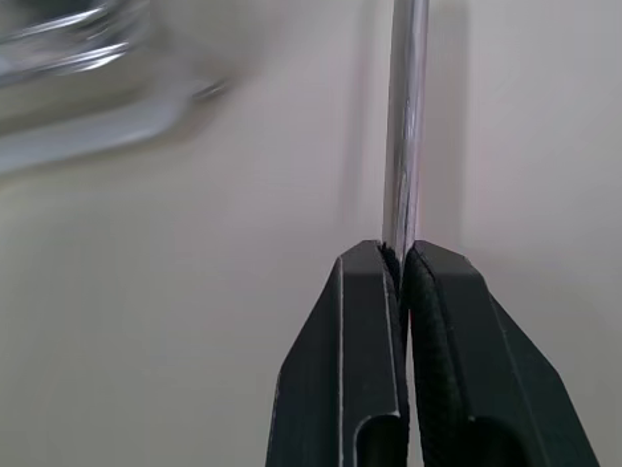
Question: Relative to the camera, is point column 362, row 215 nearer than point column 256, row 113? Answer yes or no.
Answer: yes

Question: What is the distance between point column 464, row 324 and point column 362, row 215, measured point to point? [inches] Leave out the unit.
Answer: 2.1

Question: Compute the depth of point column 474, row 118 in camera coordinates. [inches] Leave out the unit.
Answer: 4.8

